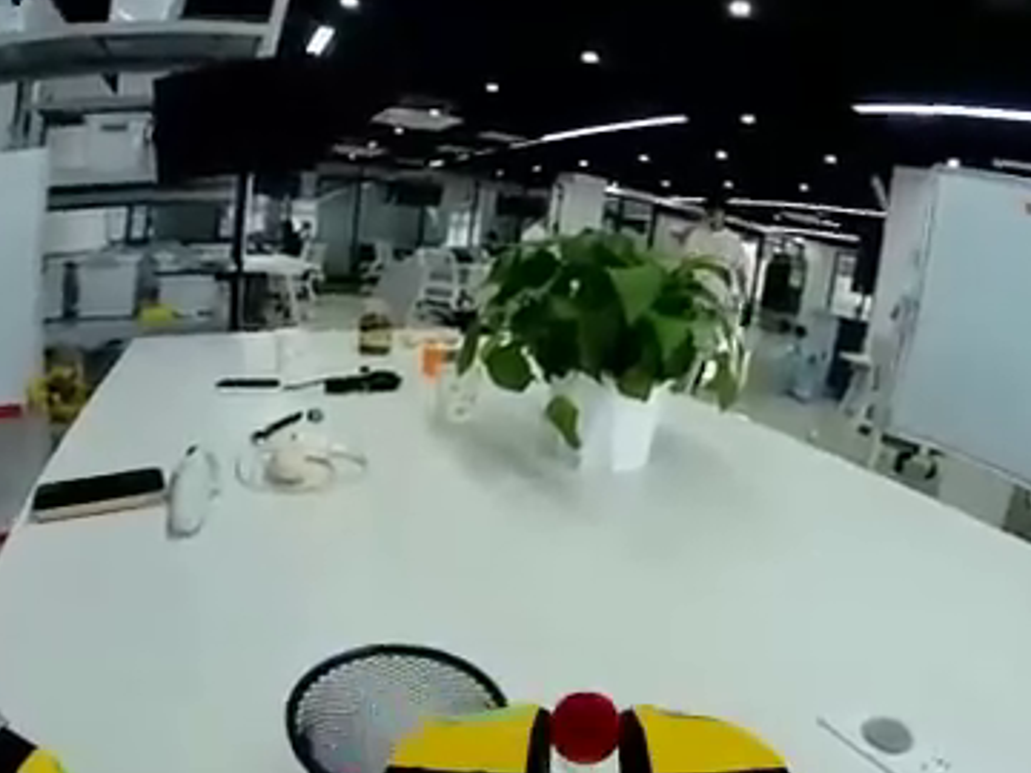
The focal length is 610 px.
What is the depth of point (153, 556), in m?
0.436
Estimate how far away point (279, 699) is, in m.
0.324
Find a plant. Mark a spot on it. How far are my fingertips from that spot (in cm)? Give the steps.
Where the fingertips would meet: pixel (615, 691), depth: about 12.8 cm
Plant: pixel (599, 307), depth: about 66.1 cm
Forward = object depth - fingertip depth = 66.1 - 12.8 = 53.3 cm
Right of the fingertips: about 2.7 cm
Down from the fingertips: about -20.8 cm
Total distance = sqrt(forward^2 + right^2 + down^2) = sqrt(53.3^2 + 2.7^2 + (-20.8)^2) = 57.3 cm
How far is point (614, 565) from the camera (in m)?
0.563
